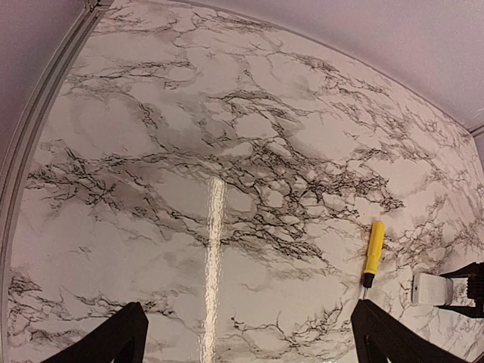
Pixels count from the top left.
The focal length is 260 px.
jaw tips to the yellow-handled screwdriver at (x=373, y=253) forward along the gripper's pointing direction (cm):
18.8
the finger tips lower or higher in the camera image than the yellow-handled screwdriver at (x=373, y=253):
lower
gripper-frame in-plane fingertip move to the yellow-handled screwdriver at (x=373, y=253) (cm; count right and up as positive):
+17.4, -12.6
